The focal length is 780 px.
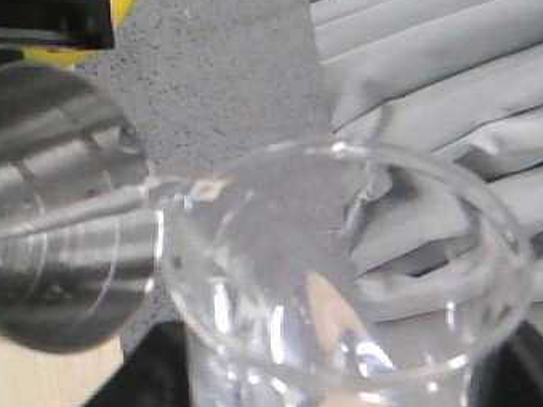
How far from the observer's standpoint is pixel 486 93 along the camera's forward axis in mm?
603

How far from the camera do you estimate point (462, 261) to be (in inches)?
4.92

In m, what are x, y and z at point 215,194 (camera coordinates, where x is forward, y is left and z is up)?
(0.132, 0.009, 0.002)

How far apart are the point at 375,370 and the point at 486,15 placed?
20.42 inches

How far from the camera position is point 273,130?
59.1cm

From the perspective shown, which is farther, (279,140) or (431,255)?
(279,140)

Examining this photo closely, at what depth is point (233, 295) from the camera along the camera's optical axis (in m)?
0.124

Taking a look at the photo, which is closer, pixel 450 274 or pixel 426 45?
pixel 450 274

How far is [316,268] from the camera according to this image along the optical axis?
0.132 metres

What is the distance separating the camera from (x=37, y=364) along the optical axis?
340 millimetres

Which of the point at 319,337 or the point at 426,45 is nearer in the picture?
the point at 319,337

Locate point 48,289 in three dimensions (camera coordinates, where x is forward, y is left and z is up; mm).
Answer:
(122, 33, -13)

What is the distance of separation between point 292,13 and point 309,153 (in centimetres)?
55.9

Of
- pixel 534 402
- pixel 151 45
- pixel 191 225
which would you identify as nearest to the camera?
pixel 534 402

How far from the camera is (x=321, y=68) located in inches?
27.03

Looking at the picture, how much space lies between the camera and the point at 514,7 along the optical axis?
23.12 inches

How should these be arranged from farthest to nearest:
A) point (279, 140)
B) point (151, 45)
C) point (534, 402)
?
point (279, 140), point (151, 45), point (534, 402)

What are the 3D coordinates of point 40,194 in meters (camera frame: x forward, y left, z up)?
(0.124, 0.035, 0.001)

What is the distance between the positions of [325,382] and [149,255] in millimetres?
50

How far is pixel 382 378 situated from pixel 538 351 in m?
0.023

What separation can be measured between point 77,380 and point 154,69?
0.654 feet

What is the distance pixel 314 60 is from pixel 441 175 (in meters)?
0.573

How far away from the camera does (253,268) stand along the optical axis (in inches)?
4.95
